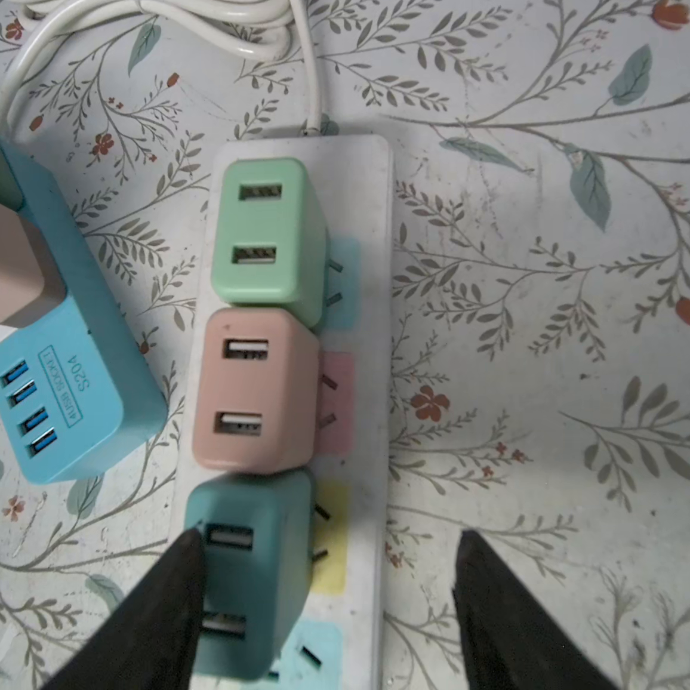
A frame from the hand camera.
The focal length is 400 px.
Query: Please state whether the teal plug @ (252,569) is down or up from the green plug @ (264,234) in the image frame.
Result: Down.
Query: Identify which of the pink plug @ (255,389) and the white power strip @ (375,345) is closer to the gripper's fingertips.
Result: The pink plug.
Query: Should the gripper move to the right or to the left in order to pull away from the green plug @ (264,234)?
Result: Right.
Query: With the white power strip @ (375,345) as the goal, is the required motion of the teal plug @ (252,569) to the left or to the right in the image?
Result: Right.
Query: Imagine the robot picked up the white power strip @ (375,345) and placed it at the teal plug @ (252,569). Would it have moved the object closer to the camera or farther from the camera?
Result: Closer.
